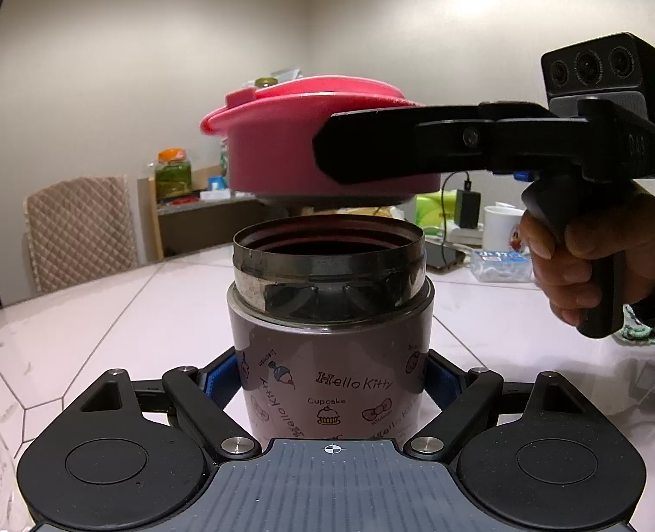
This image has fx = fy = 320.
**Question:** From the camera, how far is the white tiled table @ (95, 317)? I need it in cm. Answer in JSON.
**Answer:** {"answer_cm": 32}

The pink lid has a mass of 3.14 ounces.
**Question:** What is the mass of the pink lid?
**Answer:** The pink lid has a mass of 3.14 ounces.

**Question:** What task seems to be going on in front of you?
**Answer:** A pink lid is being put on or taken off a Hello Kitty container, with your gripper around its body and another hand-held gripper at the lid.

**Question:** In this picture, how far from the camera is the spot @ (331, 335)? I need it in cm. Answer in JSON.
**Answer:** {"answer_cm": 9}

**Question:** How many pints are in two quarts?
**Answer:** There are four pints in two quarts.

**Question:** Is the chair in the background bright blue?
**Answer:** No, the chair is a beige or pinkish-brown colour.

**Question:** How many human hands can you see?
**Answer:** One human hand is visible, holding the black gripper handle on the right.

